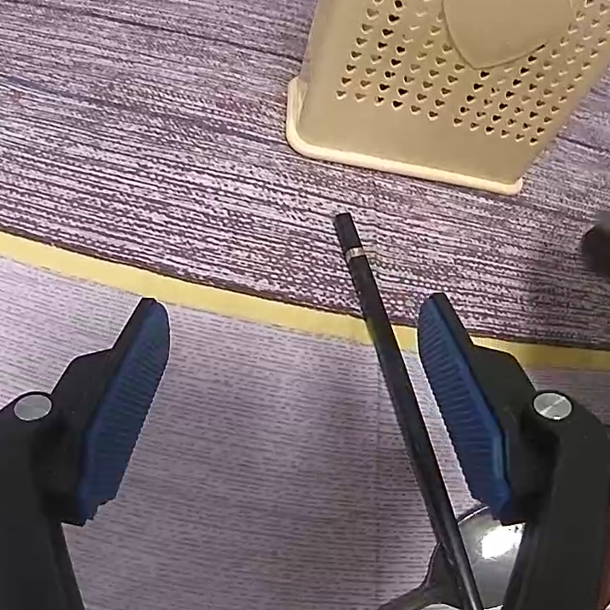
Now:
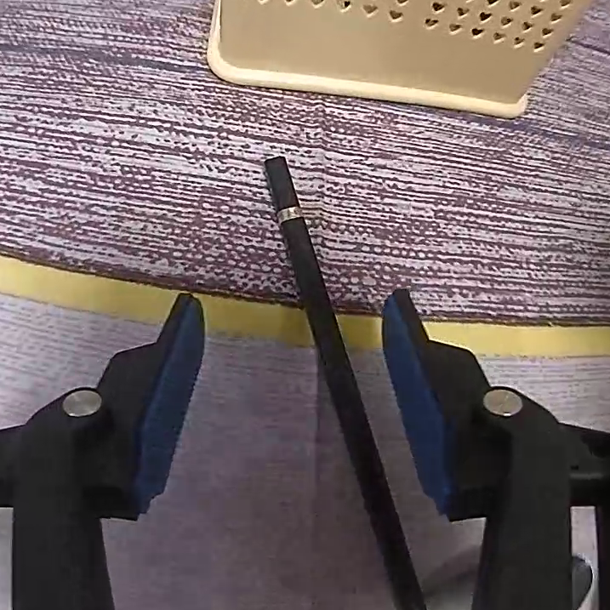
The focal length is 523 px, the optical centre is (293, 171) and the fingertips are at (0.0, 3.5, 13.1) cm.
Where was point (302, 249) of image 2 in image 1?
[364, 278]
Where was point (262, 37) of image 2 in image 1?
[335, 125]
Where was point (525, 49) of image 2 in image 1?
[523, 143]
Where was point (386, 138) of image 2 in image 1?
[418, 205]
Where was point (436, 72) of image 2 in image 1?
[457, 158]
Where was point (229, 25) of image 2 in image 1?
[312, 113]
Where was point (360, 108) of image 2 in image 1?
[399, 182]
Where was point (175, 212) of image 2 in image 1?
[271, 246]
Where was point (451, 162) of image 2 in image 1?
[465, 225]
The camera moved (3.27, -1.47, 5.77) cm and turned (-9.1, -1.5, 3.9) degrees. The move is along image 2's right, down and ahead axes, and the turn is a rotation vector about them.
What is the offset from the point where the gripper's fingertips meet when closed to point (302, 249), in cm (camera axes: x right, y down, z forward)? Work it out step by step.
Match in image 1: (364, 278)
Lens distortion: small
With the camera's turn undone = (364, 278) rotated by (9.1, 1.5, -3.9) degrees = (381, 188)
Shift in x = 381 - 302 = 79 px
Pixels from centre = 381 - 293 = 88 px
Depth = (focal length * move right - pixels from centre * move ahead) / shift = (523 * 3.27 - 88 * 5.77) / 79 = (1710.21 - 507.76) / 79 = 1202.45 / 79 = 15.2 cm
Right of the camera = (x - centre x) * depth / focal length = (302 - 293) * 15.2 / 523 = 0.3 cm
Down from the camera = (y - centre y) * depth / focal length = (249 - 171) * 15.2 / 523 = 2.3 cm
Offset = (right, down, depth) - fingertips = (0.3, 2.3, 15.2) - (0.0, 3.5, 13.1) = (0.3, -1.2, 2.1) cm
If I closed now, would that point be between the fingertips? no
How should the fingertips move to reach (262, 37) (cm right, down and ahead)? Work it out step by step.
Match in image 1: (335, 125)
Lens distortion: small
With the camera's turn undone = (335, 125) rotated by (9.1, 1.5, -3.9) degrees = (344, 36)
Shift in x = 344 - 262 = 82 px
Pixels from centre = 344 - 293 = 51 px
Depth = (focal length * move right - pixels from centre * move ahead) / shift = (523 * 3.27 - 51 * 5.77) / 82 = (1710.21 - 294.27) / 82 = 1415.94 / 82 = 17.3 cm
Right of the camera = (x - centre x) * depth / focal length = (262 - 293) * 17.3 / 523 = -1.0 cm
Down from the camera = (y - centre y) * depth / focal length = (37 - 171) * 17.3 / 523 = -4.4 cm
Offset = (right, down, depth) - fingertips = (-1.0, -4.4, 17.3) - (0.0, 3.5, 13.1) = (-1.0, -7.9, 4.2) cm
If I closed now, would that point be between the fingertips? no
